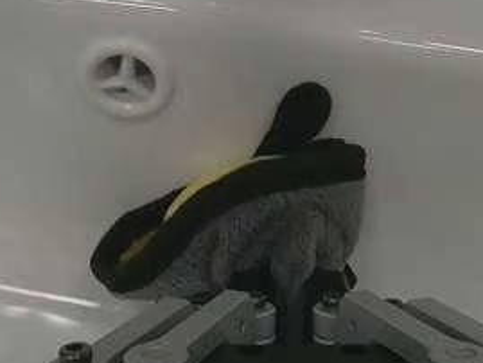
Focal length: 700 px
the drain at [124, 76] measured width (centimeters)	2.9
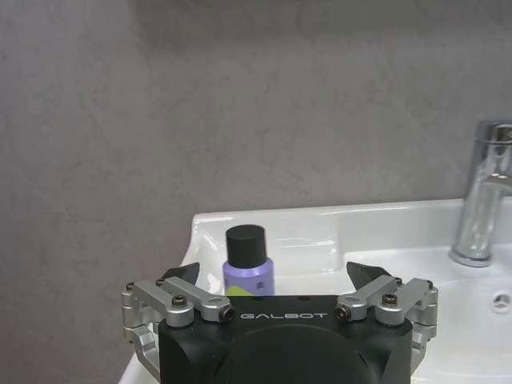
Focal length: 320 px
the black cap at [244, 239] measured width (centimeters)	3.1
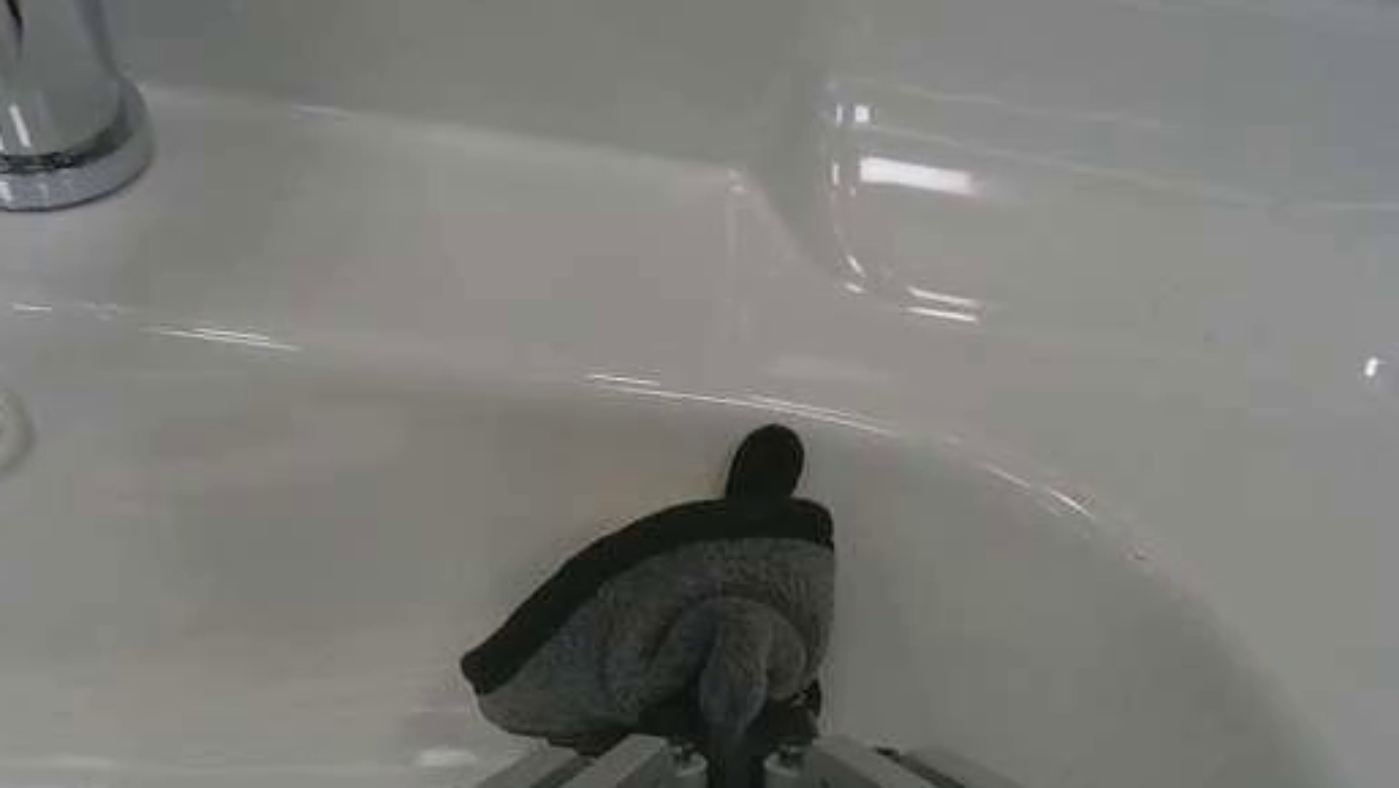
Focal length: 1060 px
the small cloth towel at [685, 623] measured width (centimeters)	4.5
